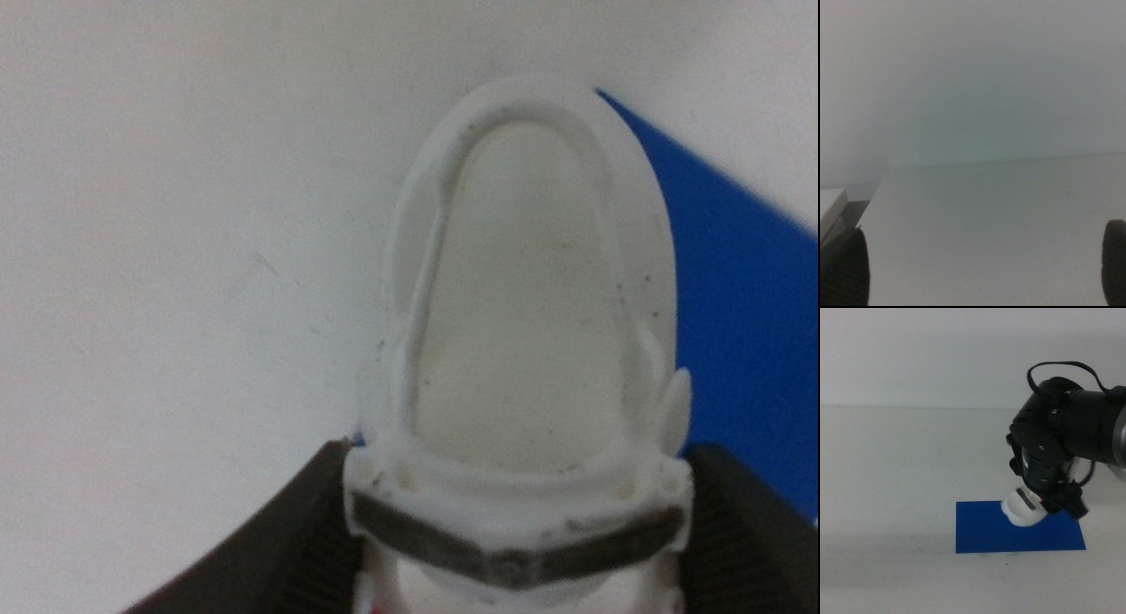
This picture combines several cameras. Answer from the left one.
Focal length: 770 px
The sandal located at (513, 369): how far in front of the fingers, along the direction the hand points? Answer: 38 millimetres
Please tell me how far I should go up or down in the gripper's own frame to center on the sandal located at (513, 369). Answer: up 6 millimetres
